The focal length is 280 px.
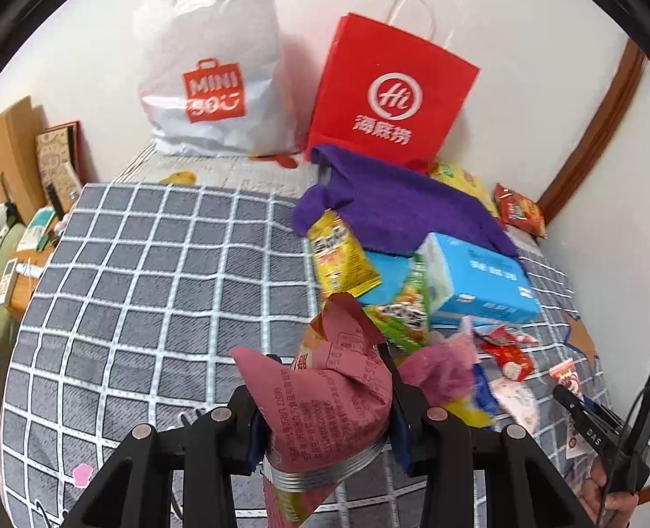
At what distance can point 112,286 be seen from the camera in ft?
0.64

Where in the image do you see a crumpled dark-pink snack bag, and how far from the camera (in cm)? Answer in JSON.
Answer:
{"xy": [328, 366], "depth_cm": 9.0}

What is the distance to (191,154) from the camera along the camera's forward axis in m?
0.38

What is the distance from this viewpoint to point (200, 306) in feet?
0.70

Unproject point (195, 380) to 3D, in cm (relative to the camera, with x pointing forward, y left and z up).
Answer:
(17.0, 9.5, -8.2)

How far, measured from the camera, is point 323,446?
68mm

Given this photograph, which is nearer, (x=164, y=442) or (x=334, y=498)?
(x=164, y=442)

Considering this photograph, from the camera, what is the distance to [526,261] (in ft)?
1.46

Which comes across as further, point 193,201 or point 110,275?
point 193,201

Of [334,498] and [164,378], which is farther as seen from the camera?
[164,378]

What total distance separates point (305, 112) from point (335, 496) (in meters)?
0.57

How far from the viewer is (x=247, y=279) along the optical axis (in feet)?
0.81

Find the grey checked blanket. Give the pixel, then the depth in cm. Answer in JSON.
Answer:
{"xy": [154, 294], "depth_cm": 20.6}

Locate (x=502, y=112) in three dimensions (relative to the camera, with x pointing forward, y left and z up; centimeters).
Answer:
(46.0, -39.6, 35.9)

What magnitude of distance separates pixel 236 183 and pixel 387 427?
1.144 feet

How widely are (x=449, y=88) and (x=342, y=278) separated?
0.37 metres

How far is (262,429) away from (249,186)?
0.33m

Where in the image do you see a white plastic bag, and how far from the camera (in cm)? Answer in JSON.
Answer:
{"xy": [212, 71], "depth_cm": 28.5}

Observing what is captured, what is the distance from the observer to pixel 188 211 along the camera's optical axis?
0.28 metres

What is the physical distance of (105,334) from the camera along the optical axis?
0.543 ft
